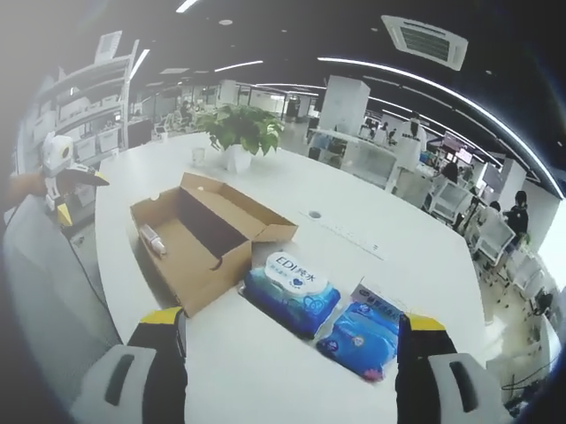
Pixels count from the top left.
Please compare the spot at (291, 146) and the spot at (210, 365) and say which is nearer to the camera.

spot at (210, 365)

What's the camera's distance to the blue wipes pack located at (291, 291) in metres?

0.261

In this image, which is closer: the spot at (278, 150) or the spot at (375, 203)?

spot at (375, 203)

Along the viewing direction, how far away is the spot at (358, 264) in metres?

0.434

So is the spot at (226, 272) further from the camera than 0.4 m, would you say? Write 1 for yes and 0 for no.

0

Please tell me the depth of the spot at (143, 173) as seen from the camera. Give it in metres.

0.655

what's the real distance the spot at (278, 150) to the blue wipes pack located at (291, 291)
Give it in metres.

1.145

